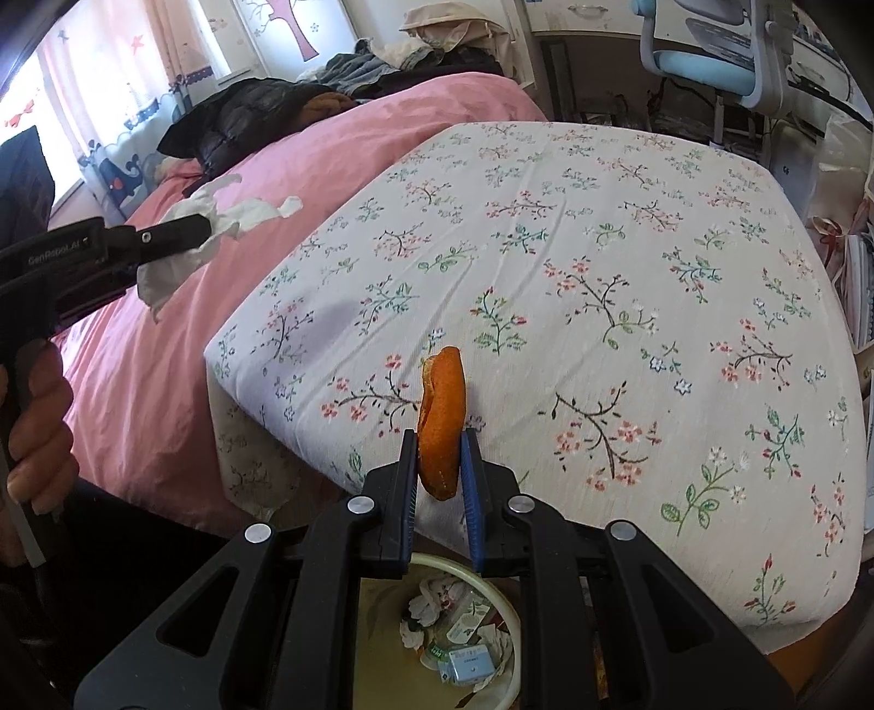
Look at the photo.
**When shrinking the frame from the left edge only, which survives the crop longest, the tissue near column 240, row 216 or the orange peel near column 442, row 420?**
the orange peel

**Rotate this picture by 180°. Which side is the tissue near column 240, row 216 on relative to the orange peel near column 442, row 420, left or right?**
right

